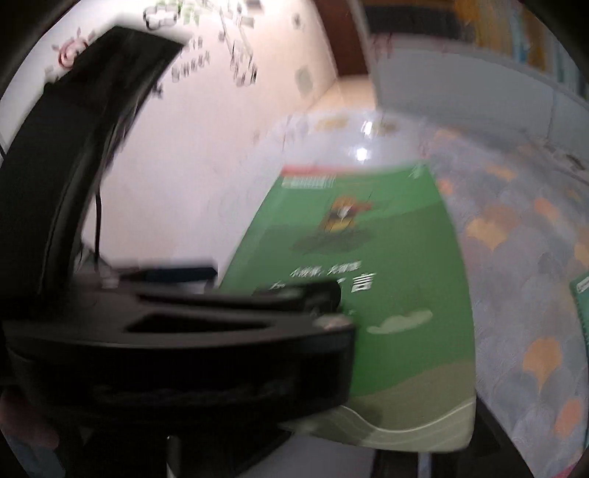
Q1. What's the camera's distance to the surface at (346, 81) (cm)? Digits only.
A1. 284.7

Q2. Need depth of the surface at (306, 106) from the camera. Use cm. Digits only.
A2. 227.4

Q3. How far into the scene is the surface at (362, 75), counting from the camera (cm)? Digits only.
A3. 293.2

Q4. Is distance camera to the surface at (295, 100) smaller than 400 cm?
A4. Yes

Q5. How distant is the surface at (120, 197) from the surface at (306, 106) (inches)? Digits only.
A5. 91.2

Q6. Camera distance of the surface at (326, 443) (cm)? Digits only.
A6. 11.5

